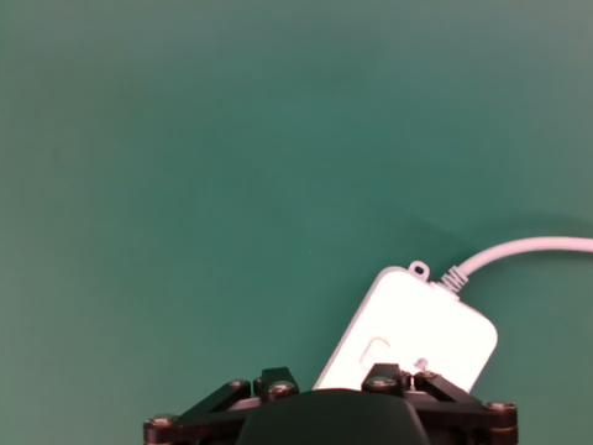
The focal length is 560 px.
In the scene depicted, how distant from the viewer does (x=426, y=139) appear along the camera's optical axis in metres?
0.33

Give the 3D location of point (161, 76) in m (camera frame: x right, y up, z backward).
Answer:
(-0.082, 0.089, -0.349)

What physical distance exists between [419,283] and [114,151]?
0.20 meters

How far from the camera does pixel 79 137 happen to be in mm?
354

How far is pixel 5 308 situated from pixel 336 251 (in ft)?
0.68

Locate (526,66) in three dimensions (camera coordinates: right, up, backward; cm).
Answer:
(13.7, 9.3, -32.7)

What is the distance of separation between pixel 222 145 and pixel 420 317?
0.16 metres

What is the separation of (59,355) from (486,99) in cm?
30.4

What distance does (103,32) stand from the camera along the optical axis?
1.154 ft

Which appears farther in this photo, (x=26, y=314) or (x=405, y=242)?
(x=26, y=314)

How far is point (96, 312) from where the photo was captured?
13.94 inches

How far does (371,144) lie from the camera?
33.6cm

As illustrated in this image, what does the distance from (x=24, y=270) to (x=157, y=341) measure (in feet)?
0.31

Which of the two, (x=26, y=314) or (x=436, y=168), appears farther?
(x=26, y=314)

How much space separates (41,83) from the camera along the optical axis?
1.167 ft

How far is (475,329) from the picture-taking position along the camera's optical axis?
30.4 centimetres

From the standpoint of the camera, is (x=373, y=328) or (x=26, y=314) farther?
(x=26, y=314)

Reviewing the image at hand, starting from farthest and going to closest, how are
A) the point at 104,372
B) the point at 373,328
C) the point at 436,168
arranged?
the point at 104,372
the point at 436,168
the point at 373,328

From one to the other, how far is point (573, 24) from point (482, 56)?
5.7 cm

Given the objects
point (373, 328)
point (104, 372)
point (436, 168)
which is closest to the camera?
point (373, 328)

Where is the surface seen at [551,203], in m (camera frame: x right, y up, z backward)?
(0.153, 0.012, -0.326)

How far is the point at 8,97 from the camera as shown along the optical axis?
1.174 ft

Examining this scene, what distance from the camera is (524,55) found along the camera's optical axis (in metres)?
0.33
